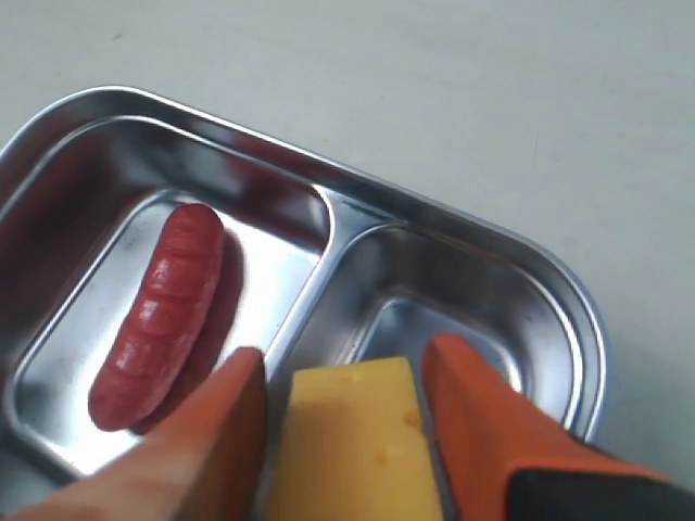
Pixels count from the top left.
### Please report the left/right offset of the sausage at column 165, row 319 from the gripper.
Left 6.9 centimetres.

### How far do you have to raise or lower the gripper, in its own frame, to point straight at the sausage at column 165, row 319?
Down 2.7 centimetres.

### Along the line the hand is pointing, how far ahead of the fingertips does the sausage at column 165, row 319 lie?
Roughly 8.0 centimetres.

